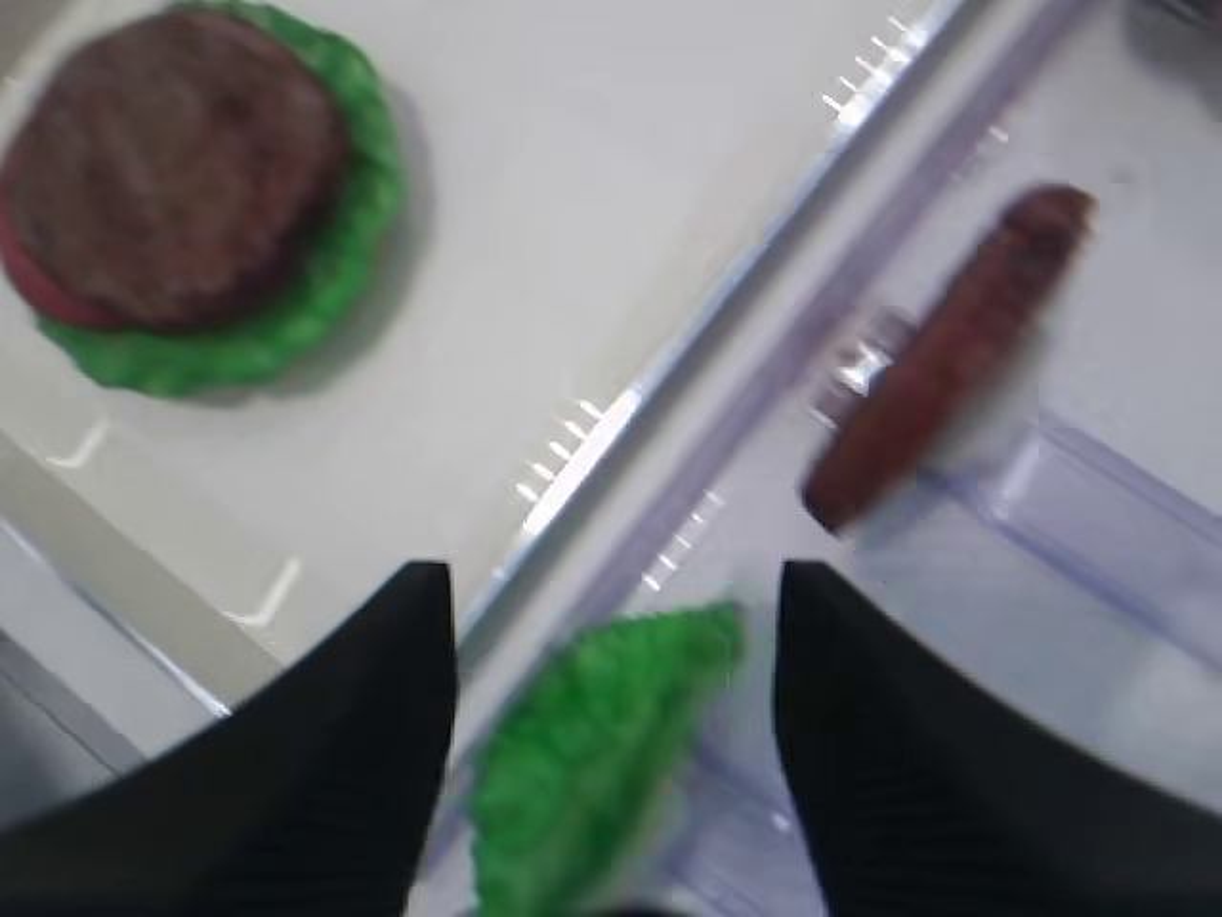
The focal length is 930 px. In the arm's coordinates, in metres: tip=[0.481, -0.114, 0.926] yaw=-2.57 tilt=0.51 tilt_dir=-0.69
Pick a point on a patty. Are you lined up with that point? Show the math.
Patty: at (172, 176)
Where the gripper would land: (695, 571)
Offset right in the image ~ -0.134 m
Offset up in the image ~ 0.104 m
Image right, in the arm's axes = (cos(yaw), sin(yaw)) = (cos(-2.57), sin(-2.57)) = (-0.841, -0.541)
Image up, in the arm's axes = (-sin(yaw), cos(yaw)) = (0.541, -0.841)
Move = offset right * image right + offset up * image up = -0.134 * (-0.841, -0.541) + 0.104 * (0.541, -0.841) = (0.169, -0.015) m
New position = tip + move = (0.481, -0.114) + (0.169, -0.015) = (0.650, -0.129) m
Distance to move = sqrt(0.169**2 + (-0.015)**2) = 0.170 m
Lined up (within 0.02 m)? 0.170 >= 0.02, so no
